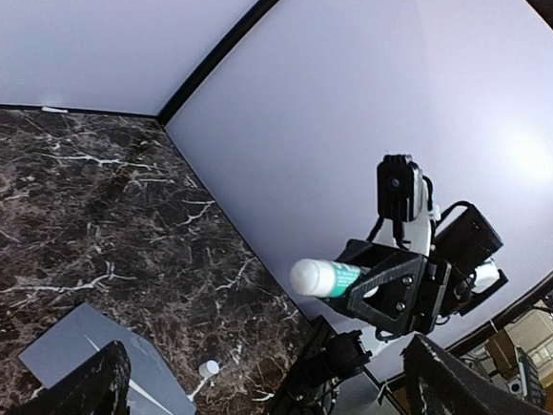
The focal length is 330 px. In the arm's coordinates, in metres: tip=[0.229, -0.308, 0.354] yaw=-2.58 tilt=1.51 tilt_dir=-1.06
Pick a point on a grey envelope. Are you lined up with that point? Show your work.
Grey envelope: pixel (72, 341)
Going straight down, the gripper lands: below the image
Error right in the image ≈ -0.015 m
Error up in the image ≈ 0.145 m
Image right, in the arm's axes = (cos(yaw), sin(yaw)) = (cos(-2.58), sin(-2.58)) = (-0.846, -0.533)
Image up, in the arm's axes = (-sin(yaw), cos(yaw)) = (0.533, -0.846)
Move = error right × image right + error up × image up = -0.015 × (-0.846, -0.533) + 0.145 × (0.533, -0.846) = (0.090, -0.115) m
Target = tip + move = (0.229, -0.308) + (0.090, -0.115) = (0.319, -0.423) m
Length of the move = √(0.090² + (-0.115)²) = 0.146 m
Lined up (within 0.02 m)? 0.146 ≥ 0.02, so no
